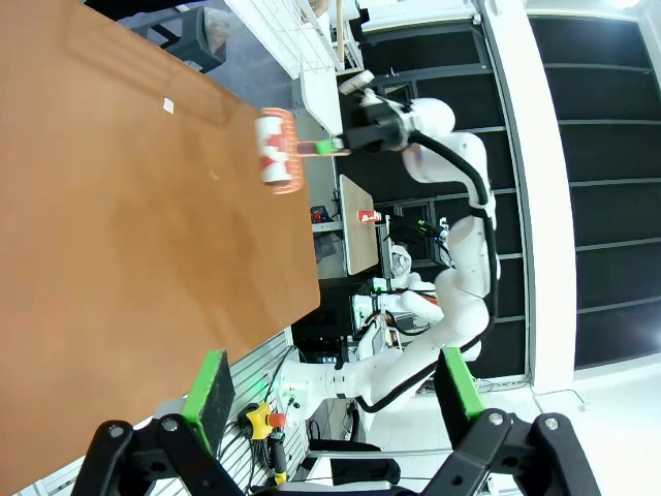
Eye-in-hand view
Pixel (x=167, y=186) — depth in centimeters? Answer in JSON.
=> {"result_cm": 57.3}
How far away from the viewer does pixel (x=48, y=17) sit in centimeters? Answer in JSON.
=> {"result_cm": 30.5}
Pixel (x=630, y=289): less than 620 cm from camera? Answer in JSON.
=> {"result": true}
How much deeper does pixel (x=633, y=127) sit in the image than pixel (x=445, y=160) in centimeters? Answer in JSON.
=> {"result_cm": 208.8}
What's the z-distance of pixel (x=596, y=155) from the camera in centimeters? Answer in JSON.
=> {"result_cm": 294.0}
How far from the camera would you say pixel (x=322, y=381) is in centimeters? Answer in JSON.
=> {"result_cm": 106.0}
